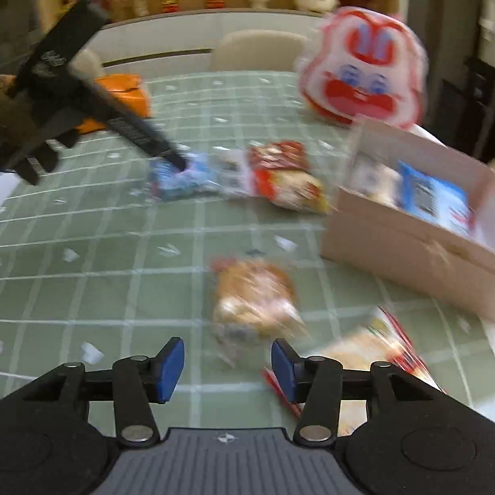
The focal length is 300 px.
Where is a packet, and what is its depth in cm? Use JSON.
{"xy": [255, 302], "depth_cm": 19.5}
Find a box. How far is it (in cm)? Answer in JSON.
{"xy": [482, 272], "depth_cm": 17.3}
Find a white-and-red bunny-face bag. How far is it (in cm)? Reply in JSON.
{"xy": [367, 66], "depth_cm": 33.9}
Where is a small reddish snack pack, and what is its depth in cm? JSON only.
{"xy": [280, 167], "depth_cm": 31.8}
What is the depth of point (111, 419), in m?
0.169
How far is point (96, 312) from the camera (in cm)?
21.9
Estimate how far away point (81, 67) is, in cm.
95.1
